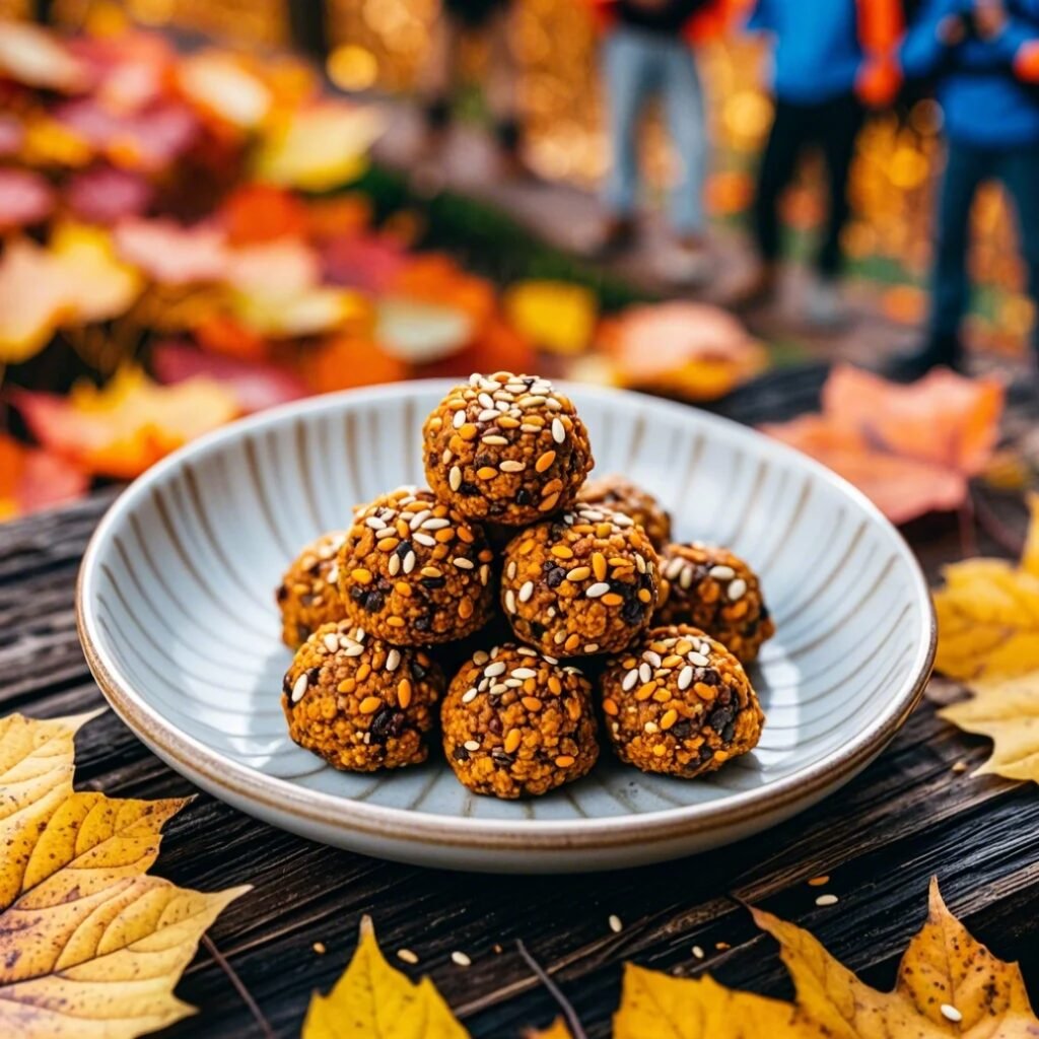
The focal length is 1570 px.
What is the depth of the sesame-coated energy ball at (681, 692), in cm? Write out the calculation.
Edges: (601, 707), (761, 708)
Actual size ≈ 3.5 cm
Size in the image = √((761 - 601)² + (708 - 707)²) = 160 px
Distance = focal length · actual size / size in the image = 1570 · 3.5 / 160 = 34.3 cm
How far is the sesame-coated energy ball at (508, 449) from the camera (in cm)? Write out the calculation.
Edges: (422, 451), (592, 452)
Actual size ≈ 3.8 cm
Size in the image = √((592 - 422)² + (452 - 451)²) = 170 px
Distance = focal length · actual size / size in the image = 1570 · 3.8 / 170 = 35.1 cm
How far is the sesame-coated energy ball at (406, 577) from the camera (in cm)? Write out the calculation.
Edges: (415, 487), (415, 647)
Actual size ≈ 3.6 cm
Size in the image = 647 - 487 = 160 px
Distance = focal length · actual size / size in the image = 1570 · 3.6 / 160 = 35.3 cm
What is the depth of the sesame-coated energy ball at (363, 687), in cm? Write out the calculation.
Edges: (281, 696), (442, 696)
Actual size ≈ 3.6 cm
Size in the image = 442 - 281 = 161 px
Distance = focal length · actual size / size in the image = 1570 · 3.6 / 161 = 35.1 cm
